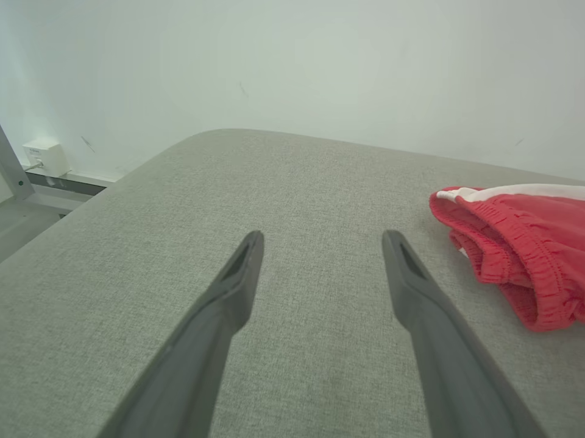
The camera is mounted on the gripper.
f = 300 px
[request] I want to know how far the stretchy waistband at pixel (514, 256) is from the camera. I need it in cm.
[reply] It's roughly 18.6 cm from the lens.
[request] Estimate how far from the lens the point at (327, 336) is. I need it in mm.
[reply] Around 194 mm.
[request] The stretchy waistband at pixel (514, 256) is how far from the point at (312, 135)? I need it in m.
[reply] Around 0.538 m.
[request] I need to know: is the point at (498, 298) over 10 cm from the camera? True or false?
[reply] true
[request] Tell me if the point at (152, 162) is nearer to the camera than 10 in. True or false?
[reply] false
